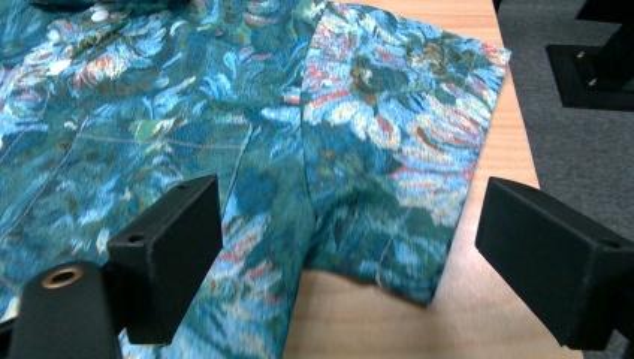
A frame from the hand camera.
Comparing how far the teal floral-print button-up shirt at <396, 150> and point <57, 17> are from the camera, the nearer is the teal floral-print button-up shirt at <396, 150>.
Point <251, 287> lies at roughly 5.0 inches from the camera.
The camera is separated from point <394, 30> by 8.0 inches.
From the viewpoint of this photo, point <503, 204> is 3.4 inches away.
Point <253, 178> is farther from the camera than point <377, 231> by 0.8 inches.
Seen from the camera, point <302, 290> lies at a depth of 5.1 inches.
Point <57, 17> and the teal floral-print button-up shirt at <396, 150> sit about 10.9 inches from each other.
